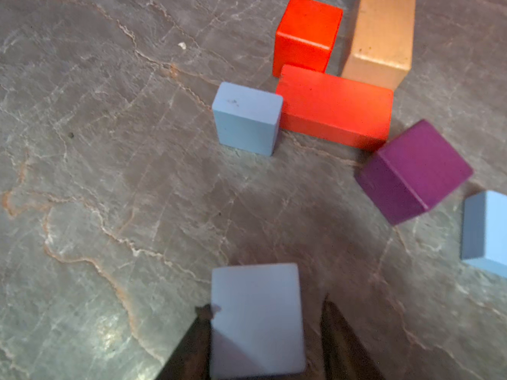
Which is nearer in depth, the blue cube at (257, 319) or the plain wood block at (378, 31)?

The blue cube.

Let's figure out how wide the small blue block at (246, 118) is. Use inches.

1.1 in.

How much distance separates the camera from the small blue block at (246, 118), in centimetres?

10.8 cm.

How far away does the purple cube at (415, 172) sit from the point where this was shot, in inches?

4.0 in.

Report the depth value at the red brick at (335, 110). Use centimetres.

12.8 cm.

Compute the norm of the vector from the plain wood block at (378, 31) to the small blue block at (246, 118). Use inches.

3.2 in.

